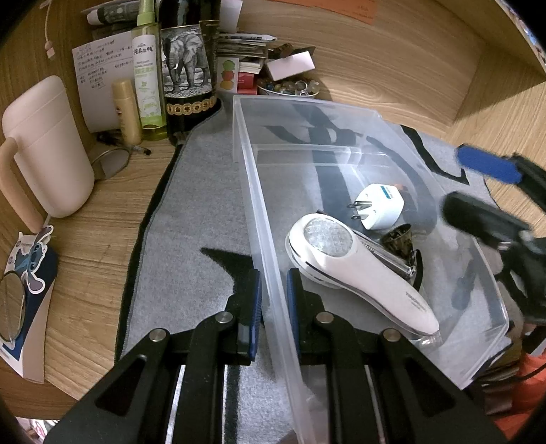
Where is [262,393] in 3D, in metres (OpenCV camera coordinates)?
(-0.007, 0.108, 0.106)

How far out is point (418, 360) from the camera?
4.8 cm

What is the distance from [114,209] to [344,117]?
0.880 feet

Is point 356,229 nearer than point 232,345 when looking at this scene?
No

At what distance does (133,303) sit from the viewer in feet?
0.438

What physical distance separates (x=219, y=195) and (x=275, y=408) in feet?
0.599

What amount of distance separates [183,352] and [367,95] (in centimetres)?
50.5

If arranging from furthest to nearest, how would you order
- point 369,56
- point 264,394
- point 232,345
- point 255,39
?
point 369,56 → point 255,39 → point 264,394 → point 232,345

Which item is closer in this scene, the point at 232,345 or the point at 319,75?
the point at 232,345

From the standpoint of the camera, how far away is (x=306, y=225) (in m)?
0.145

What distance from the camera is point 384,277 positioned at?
5.24 inches

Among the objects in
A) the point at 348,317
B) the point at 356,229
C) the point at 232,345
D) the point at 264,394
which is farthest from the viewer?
the point at 356,229

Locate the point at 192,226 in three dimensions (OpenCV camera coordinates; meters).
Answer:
(-0.069, 0.003, 0.177)

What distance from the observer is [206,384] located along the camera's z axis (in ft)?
0.151

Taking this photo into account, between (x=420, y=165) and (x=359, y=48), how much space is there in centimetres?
31.6

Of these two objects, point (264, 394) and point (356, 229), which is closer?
point (264, 394)

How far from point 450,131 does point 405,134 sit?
23.4 cm

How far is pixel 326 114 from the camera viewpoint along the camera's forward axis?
0.205m

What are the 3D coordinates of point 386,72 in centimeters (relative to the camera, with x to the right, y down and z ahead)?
(23.6, -31.2, 33.1)

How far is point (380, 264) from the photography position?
138 mm

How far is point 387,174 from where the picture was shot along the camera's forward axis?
0.206m

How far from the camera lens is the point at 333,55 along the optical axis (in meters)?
0.314

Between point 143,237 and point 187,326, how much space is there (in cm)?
8.9
